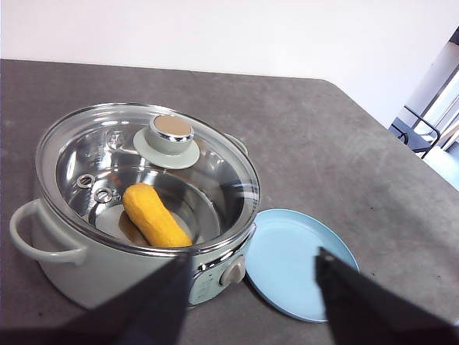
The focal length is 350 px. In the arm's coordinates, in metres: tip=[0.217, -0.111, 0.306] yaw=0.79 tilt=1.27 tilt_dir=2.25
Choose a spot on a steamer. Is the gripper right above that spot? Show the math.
Steamer: at (118, 257)
Going straight down, the gripper lands: below the image
Error right in the image ≈ -0.067 m
Error up in the image ≈ 0.119 m
Image right, in the arm's axes = (cos(yaw), sin(yaw)) = (cos(0.79), sin(0.79)) = (0.704, 0.710)
Image up, in the arm's axes = (-sin(yaw), cos(yaw)) = (-0.710, 0.704)
Move = error right * image right + error up * image up = -0.067 * (0.704, 0.710) + 0.119 * (-0.710, 0.704) = (-0.132, 0.036) m
Goal = tip + move = (0.217, -0.111) + (-0.132, 0.036) = (0.085, -0.075) m
Distance to move = sqrt((-0.132)^2 + 0.036^2) = 0.137 m
Lined up (within 0.02 m)? 0.137 >= 0.02, so no
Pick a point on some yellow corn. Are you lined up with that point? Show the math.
Yellow corn: at (156, 215)
Going straight down, the gripper lands: below the image
Error right in the image ≈ -0.049 m
Error up in the image ≈ 0.213 m
Image right, in the arm's axes = (cos(yaw), sin(yaw)) = (cos(0.79), sin(0.79)) = (0.704, 0.710)
Image up, in the arm's axes = (-sin(yaw), cos(yaw)) = (-0.710, 0.704)
Move = error right * image right + error up * image up = -0.049 * (0.704, 0.710) + 0.213 * (-0.710, 0.704) = (-0.186, 0.115) m
Goal = tip + move = (0.217, -0.111) + (-0.186, 0.115) = (0.031, 0.004) m
Distance to move = sqrt((-0.186)^2 + 0.115^2) = 0.219 m
Lined up (within 0.02 m)? 0.219 >= 0.02, so no
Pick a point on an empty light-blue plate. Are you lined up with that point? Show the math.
Empty light-blue plate: at (291, 261)
Going straight down, the gripper lands: below the image
Error right in the image ≈ 0.161 m
Error up in the image ≈ 0.267 m
Image right, in the arm's axes = (cos(yaw), sin(yaw)) = (cos(0.79), sin(0.79)) = (0.704, 0.710)
Image up, in the arm's axes = (-sin(yaw), cos(yaw)) = (-0.710, 0.704)
Move = error right * image right + error up * image up = 0.161 * (0.704, 0.710) + 0.267 * (-0.710, 0.704) = (-0.076, 0.302) m
Goal = tip + move = (0.217, -0.111) + (-0.076, 0.302) = (0.141, 0.191) m
Distance to move = sqrt((-0.076)^2 + 0.302^2) = 0.311 m
Lined up (within 0.02 m)? 0.311 >= 0.02, so no
